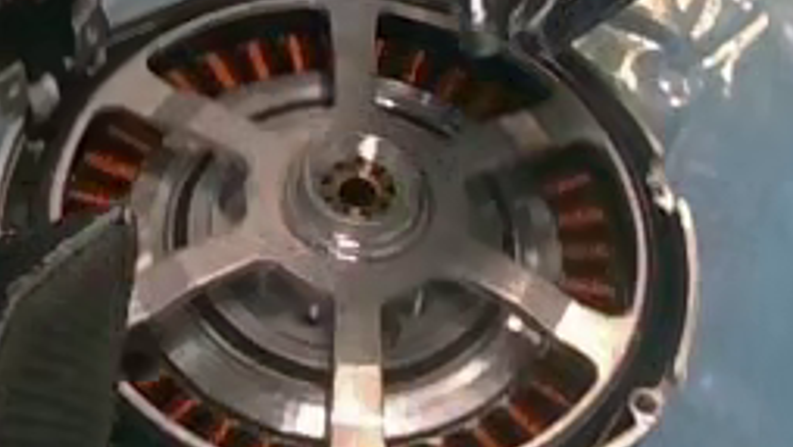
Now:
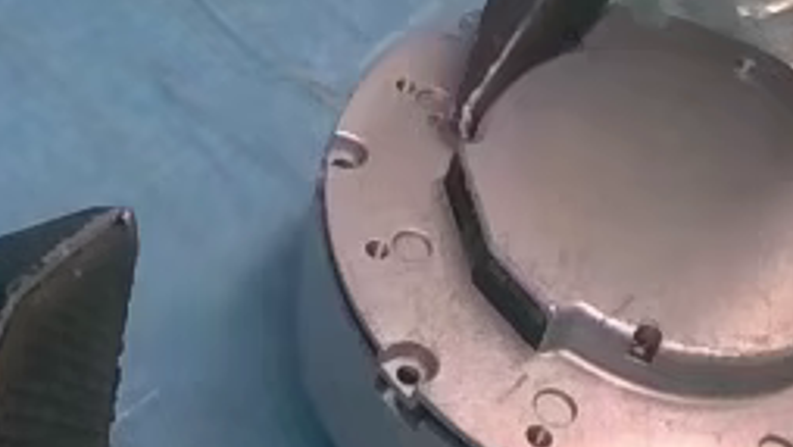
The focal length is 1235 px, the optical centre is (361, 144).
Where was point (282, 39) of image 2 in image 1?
out of view
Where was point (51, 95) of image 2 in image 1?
out of view
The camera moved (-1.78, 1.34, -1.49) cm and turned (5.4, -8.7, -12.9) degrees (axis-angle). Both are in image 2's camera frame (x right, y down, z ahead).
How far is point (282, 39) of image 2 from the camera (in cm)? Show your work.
In image 1: out of view, so can't triangulate
Estimated depth ≈ 23.8 cm
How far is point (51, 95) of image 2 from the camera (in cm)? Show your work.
In image 1: out of view, so can't triangulate
Estimated depth ≈ 21.8 cm
